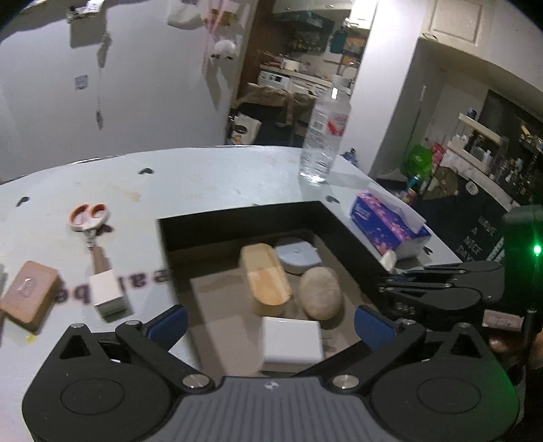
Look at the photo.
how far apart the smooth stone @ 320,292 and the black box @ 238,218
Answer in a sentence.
My estimate is 12 centimeters.

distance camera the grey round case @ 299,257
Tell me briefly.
30 centimeters, roughly.

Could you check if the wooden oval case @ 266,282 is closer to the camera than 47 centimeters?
Yes.

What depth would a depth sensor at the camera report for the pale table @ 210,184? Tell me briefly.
Estimated at 42 centimeters.

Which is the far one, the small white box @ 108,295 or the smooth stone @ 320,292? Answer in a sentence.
I'd go with the smooth stone.

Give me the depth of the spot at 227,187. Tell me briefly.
About 42 centimeters.

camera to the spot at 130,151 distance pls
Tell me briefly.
Somewhere near 91 centimeters.

